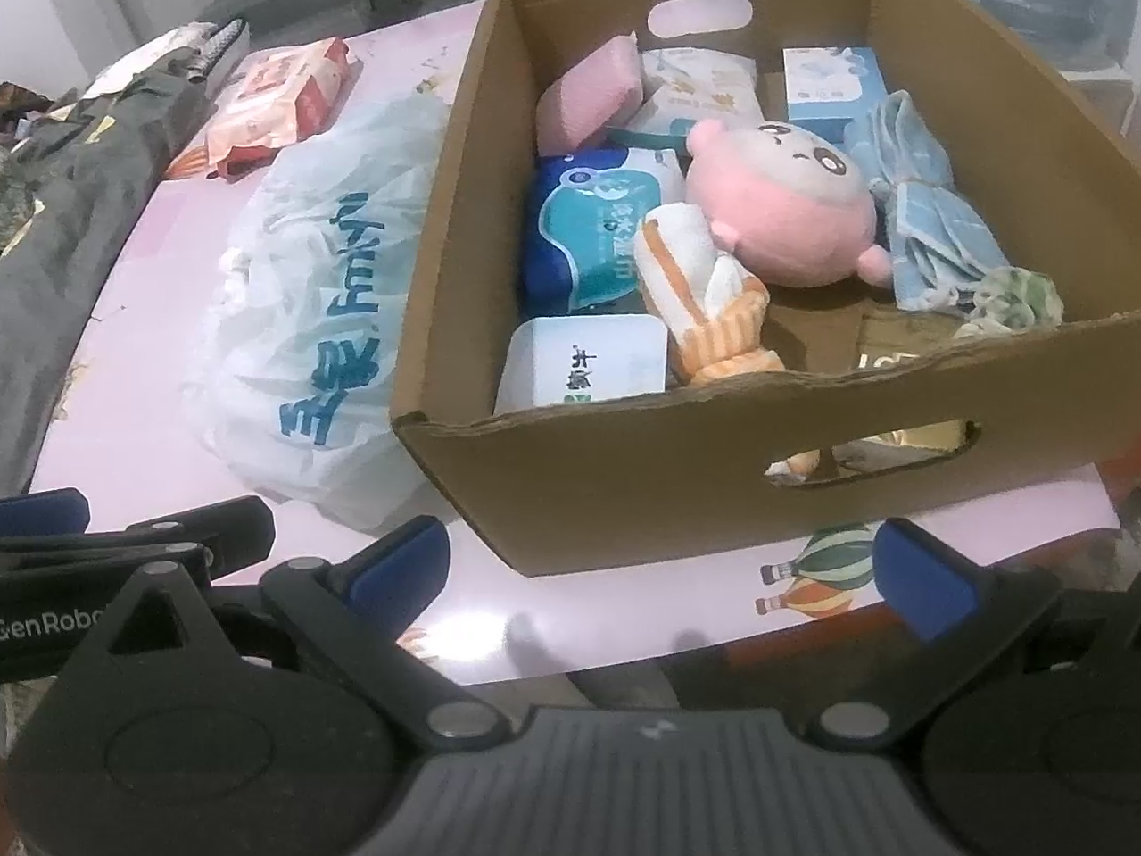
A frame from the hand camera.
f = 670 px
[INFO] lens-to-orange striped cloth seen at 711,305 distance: 26 centimeters
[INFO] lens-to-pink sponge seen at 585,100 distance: 39 centimeters
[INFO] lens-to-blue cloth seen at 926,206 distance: 30 centimeters
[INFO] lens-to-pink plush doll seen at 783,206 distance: 28 centimeters
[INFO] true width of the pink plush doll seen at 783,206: 9 centimeters
